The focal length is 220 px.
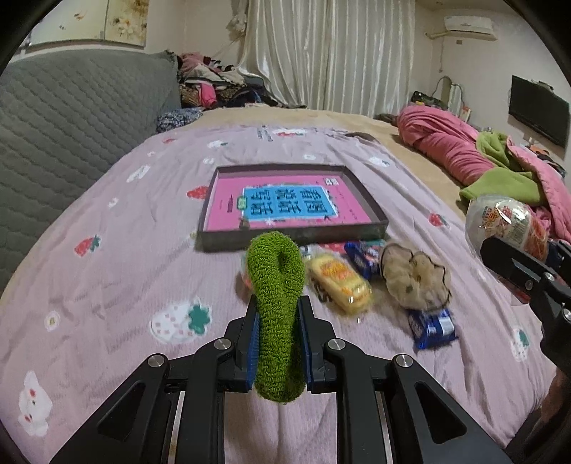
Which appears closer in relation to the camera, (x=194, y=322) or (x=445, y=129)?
(x=194, y=322)

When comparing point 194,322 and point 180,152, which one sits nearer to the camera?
point 194,322

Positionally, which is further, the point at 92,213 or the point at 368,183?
the point at 368,183

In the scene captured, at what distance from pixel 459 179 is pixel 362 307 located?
746 millimetres

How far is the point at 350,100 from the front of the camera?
7.479ft

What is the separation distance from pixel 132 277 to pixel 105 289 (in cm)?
4.9

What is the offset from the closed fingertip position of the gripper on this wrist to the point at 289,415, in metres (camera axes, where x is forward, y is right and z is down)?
(0.018, 0.007, 0.112)

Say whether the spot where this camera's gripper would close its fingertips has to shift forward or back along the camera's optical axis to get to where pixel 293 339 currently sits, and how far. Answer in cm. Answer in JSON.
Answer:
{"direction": "back", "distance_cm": 3.2}

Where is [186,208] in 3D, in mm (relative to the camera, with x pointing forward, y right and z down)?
(384, -180, -67)

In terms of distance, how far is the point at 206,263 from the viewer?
29.2 cm

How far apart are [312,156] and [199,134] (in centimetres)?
48.4

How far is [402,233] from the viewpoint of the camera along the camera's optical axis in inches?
13.74

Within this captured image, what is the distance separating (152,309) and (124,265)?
101 mm

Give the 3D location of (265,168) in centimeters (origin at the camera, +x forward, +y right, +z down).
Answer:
(48.0, -3.7, -17.2)

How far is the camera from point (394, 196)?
0.45 meters

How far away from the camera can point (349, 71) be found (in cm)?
199.8

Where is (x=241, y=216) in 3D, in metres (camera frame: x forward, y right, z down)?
(0.376, -0.071, -0.049)

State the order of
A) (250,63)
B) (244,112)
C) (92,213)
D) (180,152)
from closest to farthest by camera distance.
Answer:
1. (92,213)
2. (180,152)
3. (244,112)
4. (250,63)

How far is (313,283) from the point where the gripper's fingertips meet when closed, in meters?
0.15

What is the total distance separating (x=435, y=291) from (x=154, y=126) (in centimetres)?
135.0

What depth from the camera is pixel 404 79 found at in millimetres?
2053

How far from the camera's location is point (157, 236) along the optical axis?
318 millimetres

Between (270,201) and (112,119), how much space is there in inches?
32.41

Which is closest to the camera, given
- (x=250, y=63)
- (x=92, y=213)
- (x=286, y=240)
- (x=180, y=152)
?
(x=286, y=240)

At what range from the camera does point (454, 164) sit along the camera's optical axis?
595 millimetres

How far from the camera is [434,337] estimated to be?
182mm

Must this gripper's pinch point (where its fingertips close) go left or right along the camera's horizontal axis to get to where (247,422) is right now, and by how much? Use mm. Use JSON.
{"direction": "left", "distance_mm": 30}
